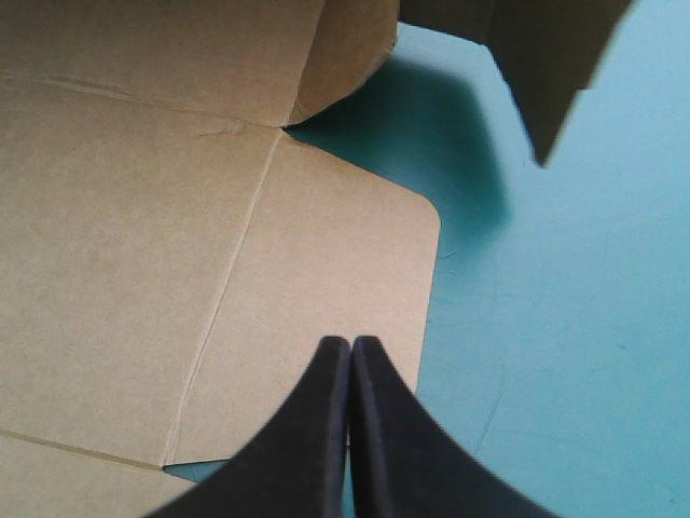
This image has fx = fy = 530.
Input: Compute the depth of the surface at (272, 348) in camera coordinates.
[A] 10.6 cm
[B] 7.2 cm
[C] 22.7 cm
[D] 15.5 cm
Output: [C]
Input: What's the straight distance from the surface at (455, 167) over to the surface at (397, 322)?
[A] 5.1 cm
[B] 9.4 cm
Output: [B]
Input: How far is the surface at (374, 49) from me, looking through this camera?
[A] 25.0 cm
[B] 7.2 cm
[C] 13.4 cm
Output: [A]
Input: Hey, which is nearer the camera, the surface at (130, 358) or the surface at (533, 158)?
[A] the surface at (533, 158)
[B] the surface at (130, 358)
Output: [B]
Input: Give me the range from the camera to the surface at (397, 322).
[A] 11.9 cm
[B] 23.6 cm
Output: [B]
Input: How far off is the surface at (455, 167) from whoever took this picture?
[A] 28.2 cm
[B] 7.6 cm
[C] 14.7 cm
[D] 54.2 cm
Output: [A]
